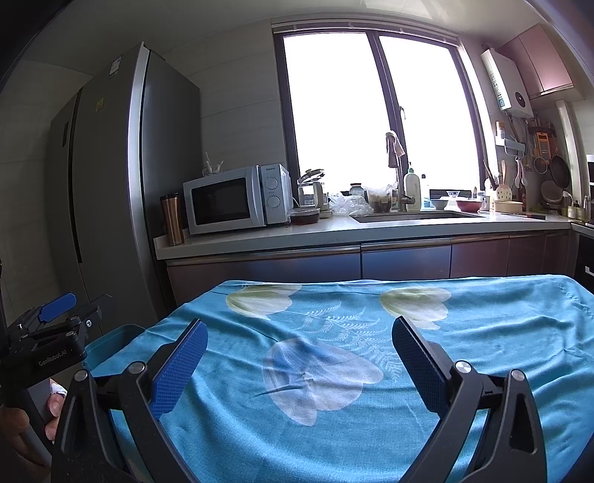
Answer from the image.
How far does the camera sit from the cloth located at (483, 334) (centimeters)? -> Estimated at 23.3 cm.
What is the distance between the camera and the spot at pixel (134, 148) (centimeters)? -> It's roughly 62.1 cm from the lens.
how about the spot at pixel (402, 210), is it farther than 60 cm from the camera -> yes
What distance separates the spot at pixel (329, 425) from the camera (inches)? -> Roughly 6.7 in.
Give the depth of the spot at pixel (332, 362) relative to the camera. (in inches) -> Looks like 10.2 in.
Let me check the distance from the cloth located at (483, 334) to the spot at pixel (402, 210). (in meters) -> Looks like 1.001 m.
